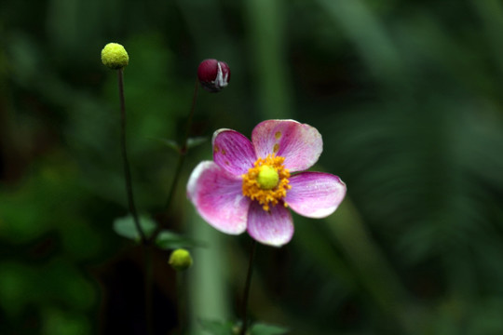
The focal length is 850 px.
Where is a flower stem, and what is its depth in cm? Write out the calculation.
Location: (125, 155)
Edges: (117, 70), (143, 243)
Span in the image = √((143 - 117)² + (243 - 70)²) = 175 px
Physical span ≈ 5.7 cm
Depth = focal length × physical span / span in the image = 850 × 5.7 / 175 = 27.7 cm
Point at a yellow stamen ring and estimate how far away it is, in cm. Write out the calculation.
Location: (266, 181)
Edges: (260, 204), (276, 156)
Span in the image = √((276 - 260)² + (204 - 156)²) = 51 px
Physical span ≈ 1.7 cm
Depth = focal length × physical span / span in the image = 850 × 1.7 / 51 = 28.3 cm
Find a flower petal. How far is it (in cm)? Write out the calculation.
Location: (219, 197)
Edges: (197, 167), (242, 232)
Span in the image = √((242 - 197)² + (232 - 167)²) = 79 px
Physical span ≈ 2.6 cm
Depth = focal length × physical span / span in the image = 850 × 2.6 / 79 = 28.0 cm
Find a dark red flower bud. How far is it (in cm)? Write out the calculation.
Location: (213, 74)
Edges: (201, 62), (225, 86)
Span in the image = √((225 - 201)² + (86 - 62)²) = 34 px
Physical span ≈ 1.1 cm
Depth = focal length × physical span / span in the image = 850 × 1.1 / 34 = 27.5 cm
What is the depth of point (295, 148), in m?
0.290
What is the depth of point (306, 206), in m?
0.284
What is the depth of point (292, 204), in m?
0.288
